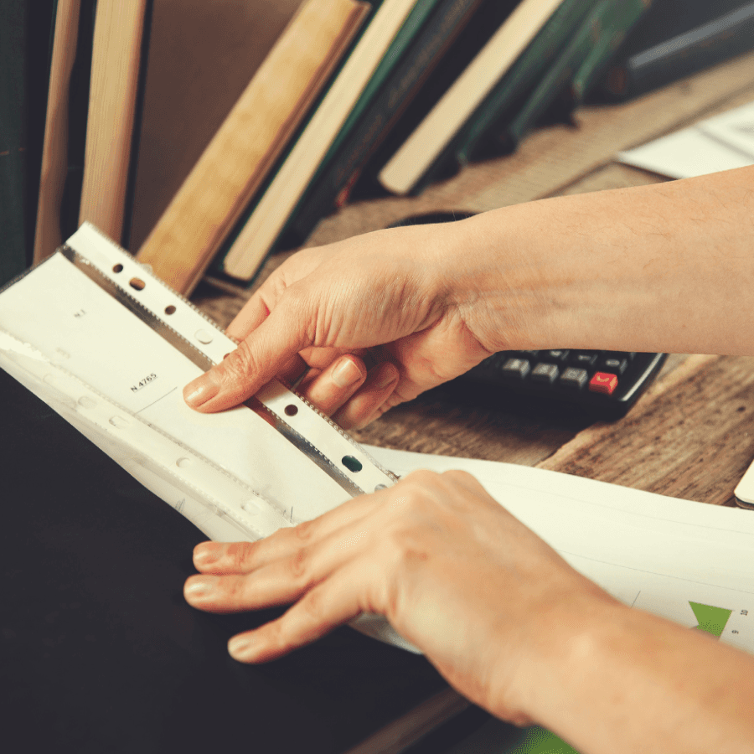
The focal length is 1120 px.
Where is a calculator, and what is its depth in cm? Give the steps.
Location: (560, 367)
Edges: (391, 226), (631, 407)
Size in the image = sqrt((631 - 391)^2 + (407 - 226)^2) = 301 px
True size ≈ 14.0 cm
Distance from the camera = focal length * true size / size in the image = 1120 * 14.0 / 301 = 52.1 cm
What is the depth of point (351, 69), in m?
0.61
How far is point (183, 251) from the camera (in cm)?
59.3
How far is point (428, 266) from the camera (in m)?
0.49
